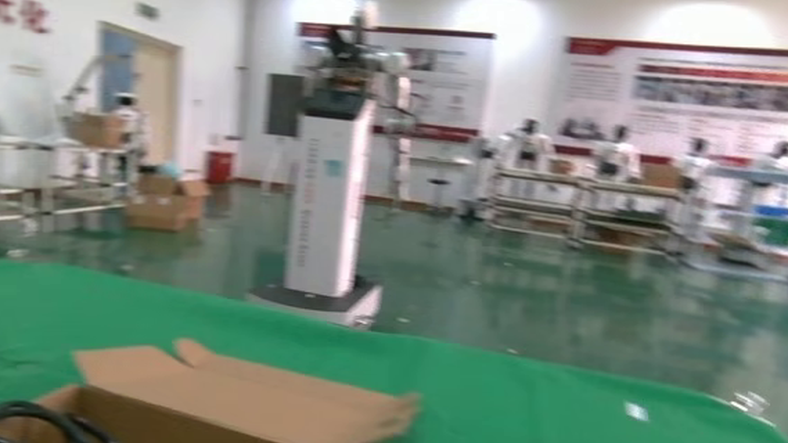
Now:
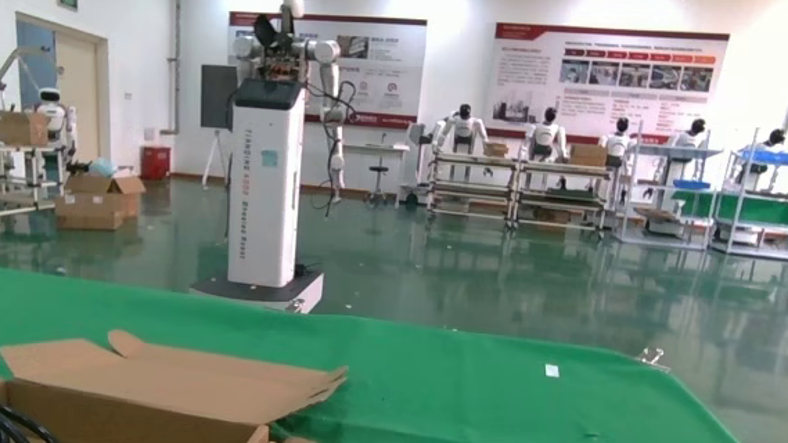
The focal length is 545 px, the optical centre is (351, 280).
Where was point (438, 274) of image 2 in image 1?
[494, 292]
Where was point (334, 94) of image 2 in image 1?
[400, 106]
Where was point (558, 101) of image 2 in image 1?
[629, 119]
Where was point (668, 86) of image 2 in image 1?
[751, 106]
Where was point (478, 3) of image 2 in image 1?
[549, 17]
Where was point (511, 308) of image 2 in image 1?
[569, 330]
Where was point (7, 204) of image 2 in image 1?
[81, 201]
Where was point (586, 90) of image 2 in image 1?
[660, 108]
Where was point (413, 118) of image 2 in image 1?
[476, 132]
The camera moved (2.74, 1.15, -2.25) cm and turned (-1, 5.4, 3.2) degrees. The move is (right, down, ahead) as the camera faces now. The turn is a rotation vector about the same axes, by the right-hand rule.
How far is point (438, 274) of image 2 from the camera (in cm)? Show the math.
Match in image 1: (494, 292)
Lens distortion: small
Corrected for the turn = (494, 292) rotated by (1, -5.4, -3.2) degrees = (440, 276)
Disparity in x = 440 - 438 = 2 px, too small to triangulate
Estimated depth ≈ 412.9 cm
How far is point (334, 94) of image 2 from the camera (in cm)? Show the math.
Match in image 1: (400, 106)
Lens distortion: small
Corrected for the turn = (400, 106) rotated by (1, -5.4, -3.2) degrees = (339, 95)
Disparity in x = 339 - 334 = 5 px, too small to triangulate
Estimated depth ≈ 270.2 cm
